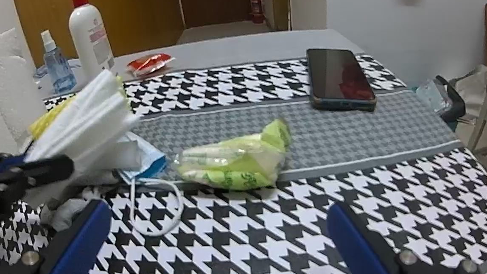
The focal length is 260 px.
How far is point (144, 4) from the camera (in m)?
2.13
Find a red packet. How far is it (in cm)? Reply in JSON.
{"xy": [149, 61], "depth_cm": 40.6}
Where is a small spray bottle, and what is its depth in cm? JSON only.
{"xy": [52, 63], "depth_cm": 41.9}
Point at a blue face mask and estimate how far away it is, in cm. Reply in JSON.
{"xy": [142, 158], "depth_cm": 22.2}
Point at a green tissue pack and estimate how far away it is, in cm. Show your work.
Location: (238, 158)
Opposite edges: (187, 181), (288, 148)
Apparent size = √((288 − 187)² + (181 − 148)²) = 106 px
True size ≈ 7.9 cm
Distance from the camera = focal length × true size / apparent size = 260 × 7.9 / 106 = 19.4 cm
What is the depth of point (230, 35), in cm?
316.1
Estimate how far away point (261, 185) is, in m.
0.18
